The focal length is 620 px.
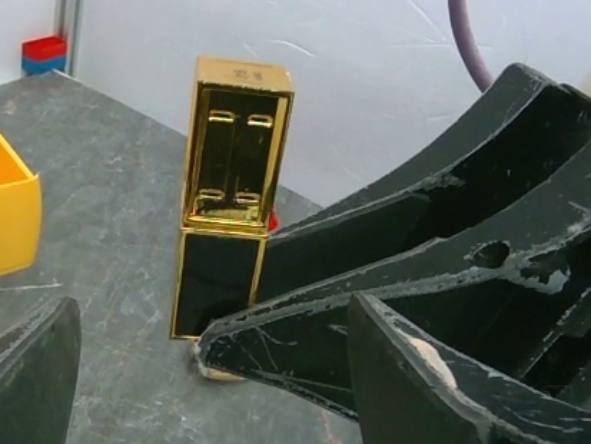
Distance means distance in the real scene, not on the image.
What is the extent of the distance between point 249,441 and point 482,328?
14.39 inches

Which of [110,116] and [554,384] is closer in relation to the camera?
[554,384]

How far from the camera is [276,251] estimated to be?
19.1 centimetres

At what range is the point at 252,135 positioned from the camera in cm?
14.6

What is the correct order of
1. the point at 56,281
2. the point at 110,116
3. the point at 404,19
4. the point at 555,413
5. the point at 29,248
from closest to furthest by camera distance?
the point at 555,413, the point at 29,248, the point at 56,281, the point at 404,19, the point at 110,116

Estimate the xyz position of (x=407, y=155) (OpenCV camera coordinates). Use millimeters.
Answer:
(133, -81, 781)

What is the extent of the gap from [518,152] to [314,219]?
0.063m

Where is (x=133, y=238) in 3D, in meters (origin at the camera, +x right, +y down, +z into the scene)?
(-0.176, 0.018, 0.654)

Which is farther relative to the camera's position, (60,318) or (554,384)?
(554,384)

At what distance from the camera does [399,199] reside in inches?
7.47

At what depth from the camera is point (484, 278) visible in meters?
0.157

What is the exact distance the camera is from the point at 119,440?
45.9 centimetres

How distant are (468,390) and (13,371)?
6.9cm

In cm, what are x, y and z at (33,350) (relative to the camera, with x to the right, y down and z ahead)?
(-4.6, 2.3, 10.4)

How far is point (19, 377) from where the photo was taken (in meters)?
0.096

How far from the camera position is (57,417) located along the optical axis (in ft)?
0.389

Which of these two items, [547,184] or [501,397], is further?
[547,184]

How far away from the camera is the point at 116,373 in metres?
0.507

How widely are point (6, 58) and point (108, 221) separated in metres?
0.365

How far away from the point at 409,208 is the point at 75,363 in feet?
0.352

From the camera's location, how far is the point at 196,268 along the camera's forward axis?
0.537 ft

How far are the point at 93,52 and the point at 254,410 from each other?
2.106 ft

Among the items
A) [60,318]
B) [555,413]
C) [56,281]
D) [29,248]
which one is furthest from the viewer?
[56,281]
